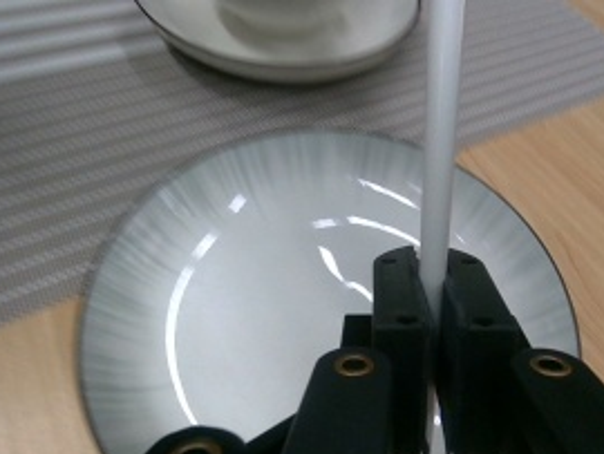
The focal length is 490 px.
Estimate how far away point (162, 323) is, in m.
0.19
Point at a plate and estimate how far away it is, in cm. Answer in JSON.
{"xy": [367, 27], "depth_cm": 32.4}
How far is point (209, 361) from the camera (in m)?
0.19
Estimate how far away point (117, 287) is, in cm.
17.5
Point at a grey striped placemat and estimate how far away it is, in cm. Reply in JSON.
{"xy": [70, 108], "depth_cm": 26.1}
